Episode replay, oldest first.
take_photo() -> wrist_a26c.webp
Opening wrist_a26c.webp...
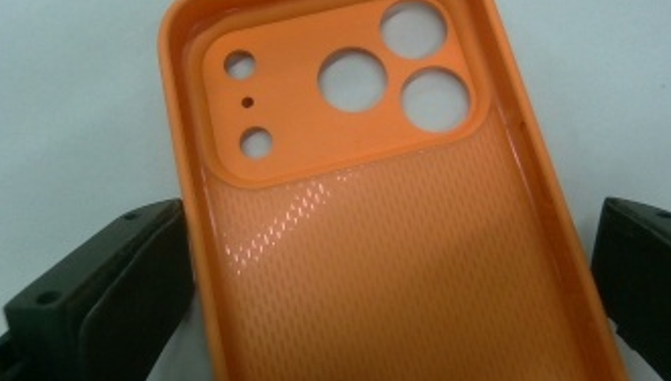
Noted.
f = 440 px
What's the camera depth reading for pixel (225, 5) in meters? 0.104
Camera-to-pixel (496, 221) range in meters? 0.096
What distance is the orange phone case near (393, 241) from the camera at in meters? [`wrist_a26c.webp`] 0.096
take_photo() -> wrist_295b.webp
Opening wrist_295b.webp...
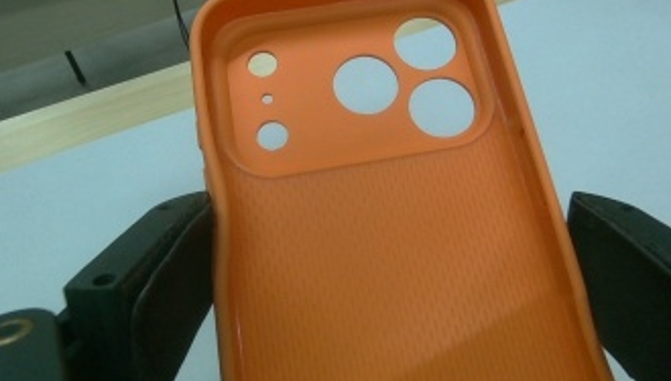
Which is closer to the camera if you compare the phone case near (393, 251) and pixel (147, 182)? phone case near (393, 251)
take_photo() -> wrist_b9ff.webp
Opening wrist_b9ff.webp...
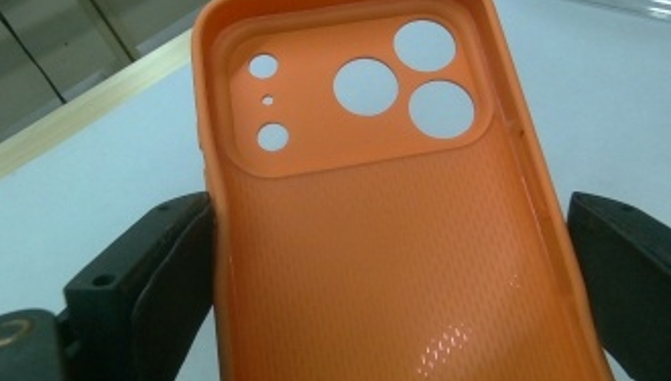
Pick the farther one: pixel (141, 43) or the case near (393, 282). pixel (141, 43)
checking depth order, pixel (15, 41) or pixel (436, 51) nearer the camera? pixel (436, 51)
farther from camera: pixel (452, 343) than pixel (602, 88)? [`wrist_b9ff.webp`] No
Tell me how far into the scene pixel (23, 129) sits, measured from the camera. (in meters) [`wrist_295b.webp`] 0.337
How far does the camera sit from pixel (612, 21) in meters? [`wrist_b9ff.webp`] 0.273
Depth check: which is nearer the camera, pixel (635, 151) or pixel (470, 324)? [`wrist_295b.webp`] pixel (470, 324)
